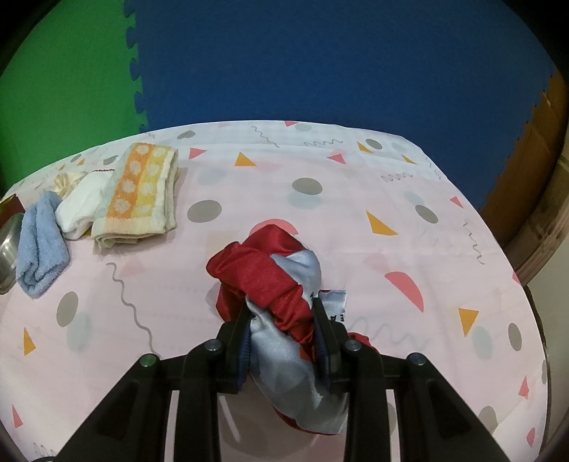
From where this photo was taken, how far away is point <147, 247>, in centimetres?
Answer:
The depth is 15.0 cm.
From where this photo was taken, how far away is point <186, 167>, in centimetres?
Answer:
The depth is 22.9 cm.
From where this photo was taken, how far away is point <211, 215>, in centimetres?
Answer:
The depth is 17.8 cm.
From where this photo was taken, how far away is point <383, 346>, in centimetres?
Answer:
The depth is 11.3 cm.
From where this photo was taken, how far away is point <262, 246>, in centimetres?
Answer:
The depth is 11.5 cm.
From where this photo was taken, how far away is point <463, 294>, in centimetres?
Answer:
The depth is 13.8 cm.
